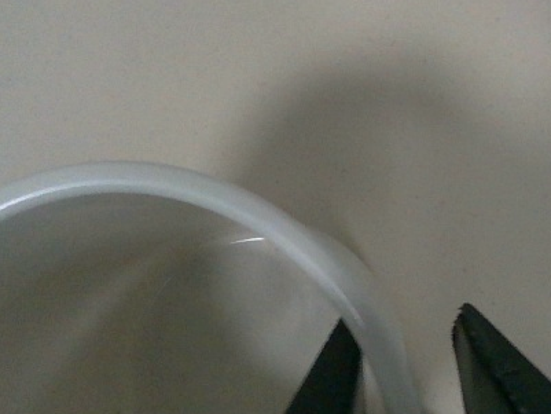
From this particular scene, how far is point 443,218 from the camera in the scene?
0.510ft

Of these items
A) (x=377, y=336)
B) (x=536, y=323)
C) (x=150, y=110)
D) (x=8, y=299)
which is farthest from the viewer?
(x=150, y=110)

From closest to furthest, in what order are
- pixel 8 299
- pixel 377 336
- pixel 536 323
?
pixel 377 336 → pixel 8 299 → pixel 536 323

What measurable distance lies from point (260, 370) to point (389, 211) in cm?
5.9

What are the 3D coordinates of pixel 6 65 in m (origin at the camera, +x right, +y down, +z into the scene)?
(-0.089, -0.047, 0.192)

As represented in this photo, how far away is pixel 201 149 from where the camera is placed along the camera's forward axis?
0.174 m

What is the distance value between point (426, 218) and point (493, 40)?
5.7 cm

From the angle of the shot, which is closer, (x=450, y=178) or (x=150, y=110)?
(x=450, y=178)

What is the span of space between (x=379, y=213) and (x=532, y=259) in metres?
0.045

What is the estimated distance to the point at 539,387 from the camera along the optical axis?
71mm

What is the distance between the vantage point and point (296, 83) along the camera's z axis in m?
0.169

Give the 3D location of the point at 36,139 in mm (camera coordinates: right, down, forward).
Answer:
(-77, -22, 187)

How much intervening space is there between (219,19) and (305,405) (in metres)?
0.135

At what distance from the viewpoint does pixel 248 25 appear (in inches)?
6.86

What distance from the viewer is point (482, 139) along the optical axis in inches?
6.09

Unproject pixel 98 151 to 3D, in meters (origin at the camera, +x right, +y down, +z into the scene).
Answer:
(-0.056, -0.018, 0.182)

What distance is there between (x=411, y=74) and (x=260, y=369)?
0.097 meters

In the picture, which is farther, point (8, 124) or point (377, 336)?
point (8, 124)

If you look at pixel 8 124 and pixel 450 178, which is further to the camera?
pixel 8 124

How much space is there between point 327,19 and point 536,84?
0.218 ft

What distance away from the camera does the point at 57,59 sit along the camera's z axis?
0.188m

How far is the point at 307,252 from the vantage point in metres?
0.083

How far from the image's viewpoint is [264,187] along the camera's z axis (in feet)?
0.551
